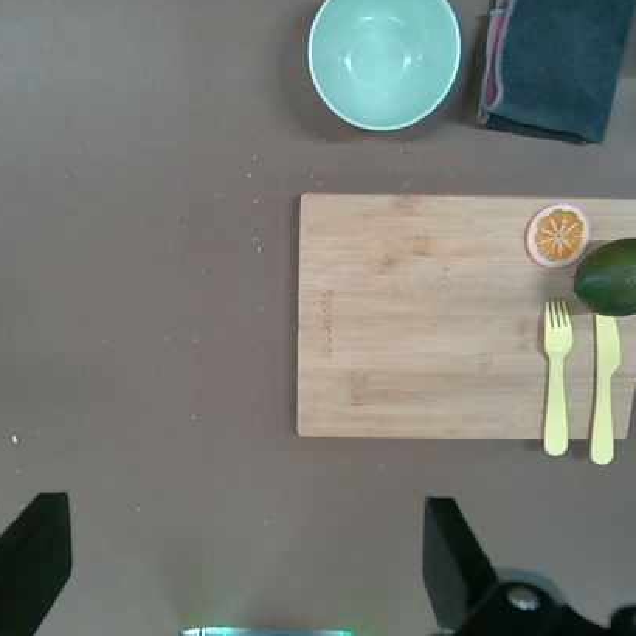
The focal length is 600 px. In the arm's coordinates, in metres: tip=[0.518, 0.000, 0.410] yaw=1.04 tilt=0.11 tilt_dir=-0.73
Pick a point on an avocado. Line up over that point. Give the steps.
Avocado: at (627, 275)
Going straight down, the gripper lands at: (285, 258)
Error right in the image ≈ 0.284 m
Error up in the image ≈ -0.005 m
Image right, in the arm's axes = (cos(yaw), sin(yaw)) = (cos(1.04), sin(1.04)) = (0.506, 0.862)
Image up, in the arm's axes = (-sin(yaw), cos(yaw)) = (-0.862, 0.506)
Move = error right × image right + error up × image up = 0.284 × (0.506, 0.862) + (-0.005) × (-0.862, 0.506) = (0.148, 0.242) m
Goal = tip + move = (0.518, 0.000) + (0.148, 0.242) = (0.666, 0.242) m
Length of the move = √(0.148² + 0.242²) = 0.284 m
Lined up to begin with (within 0.02 m)? 0.284 ≥ 0.02, so no
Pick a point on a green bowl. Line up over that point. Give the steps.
Green bowl: at (383, 34)
Going straight down, the gripper lands at: (285, 258)
Error right in the image ≈ 0.085 m
Error up in the image ≈ 0.193 m
Image right, in the arm's axes = (cos(yaw), sin(yaw)) = (cos(1.04), sin(1.04)) = (0.506, 0.862)
Image up, in the arm's axes = (-sin(yaw), cos(yaw)) = (-0.862, 0.506)
Move = error right × image right + error up × image up = 0.085 × (0.506, 0.862) + 0.193 × (-0.862, 0.506) = (-0.123, 0.171) m
Goal = tip + move = (0.518, 0.000) + (-0.123, 0.171) = (0.395, 0.171) m
Length of the move = √((-0.123)² + 0.171²) = 0.211 m
Lined up to begin with (within 0.02 m)? 0.211 ≥ 0.02, so no
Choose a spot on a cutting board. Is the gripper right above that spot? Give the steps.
Cutting board: at (424, 293)
Going straight down, the gripper lands at: (285, 258)
Error right in the image ≈ 0.128 m
Error up in the image ≈ -0.032 m
Image right, in the arm's axes = (cos(yaw), sin(yaw)) = (cos(1.04), sin(1.04)) = (0.506, 0.862)
Image up, in the arm's axes = (-sin(yaw), cos(yaw)) = (-0.862, 0.506)
Move = error right × image right + error up × image up = 0.128 × (0.506, 0.862) + (-0.032) × (-0.862, 0.506) = (0.092, 0.094) m
Goal = tip + move = (0.518, 0.000) + (0.092, 0.094) = (0.610, 0.094) m
Length of the move = √(0.092² + 0.094²) = 0.132 m
Lined up (within 0.02 m)? 0.132 ≥ 0.02, so no
